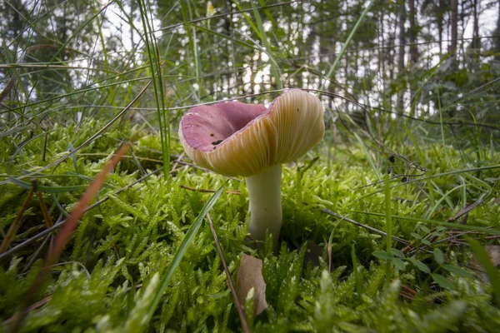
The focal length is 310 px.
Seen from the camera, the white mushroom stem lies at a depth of 16.4 cm.
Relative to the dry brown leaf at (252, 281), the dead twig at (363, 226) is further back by 3.3 cm.
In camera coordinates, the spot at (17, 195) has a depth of 14.6 cm.
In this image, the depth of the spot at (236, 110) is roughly 17.6 cm.
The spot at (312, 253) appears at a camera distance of 15.9 cm.
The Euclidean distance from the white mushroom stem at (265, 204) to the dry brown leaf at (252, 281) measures 5.1 cm.
